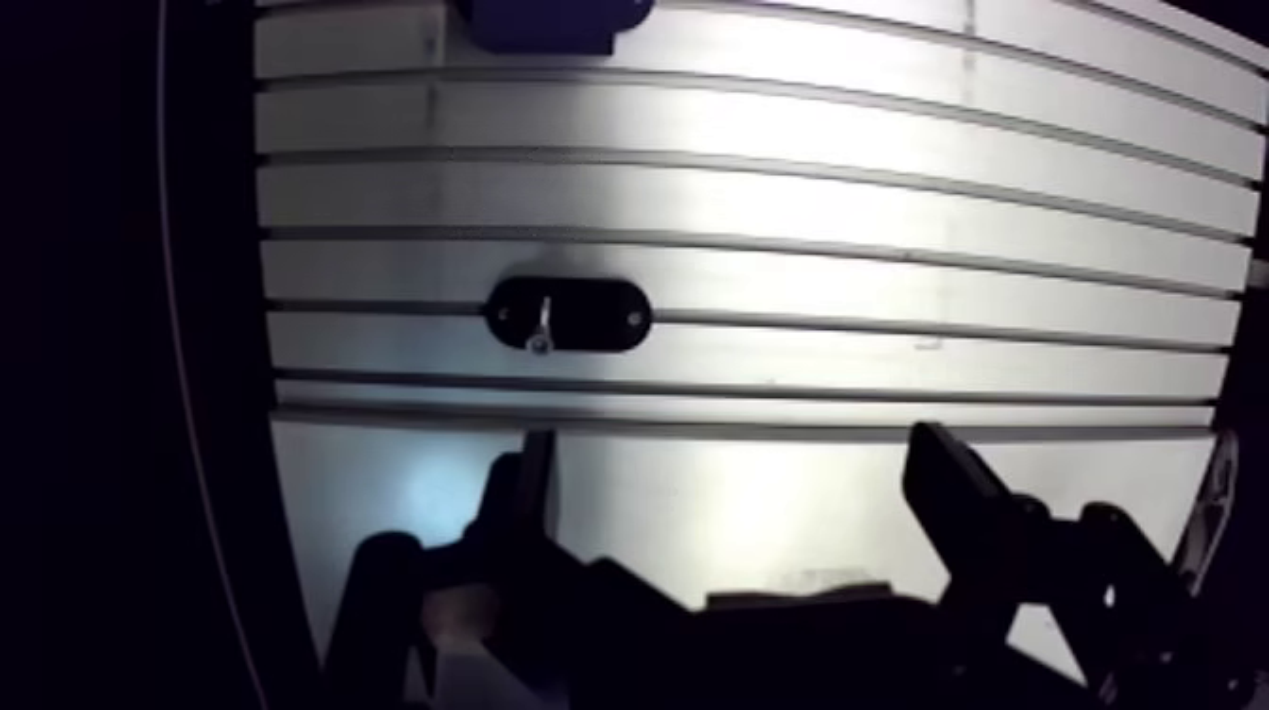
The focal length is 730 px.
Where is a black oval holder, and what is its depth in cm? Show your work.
Position in the image: (605, 316)
Opposite edges: (482, 314), (652, 314)
Apparent size = 652 − 482 = 170 px
Actual size ≈ 10.7 cm
Depth = focal length × actual size / apparent size = 730 × 10.7 / 170 = 45.9 cm
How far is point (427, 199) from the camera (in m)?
0.438
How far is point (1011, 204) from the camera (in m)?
0.436
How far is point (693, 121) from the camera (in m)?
0.422
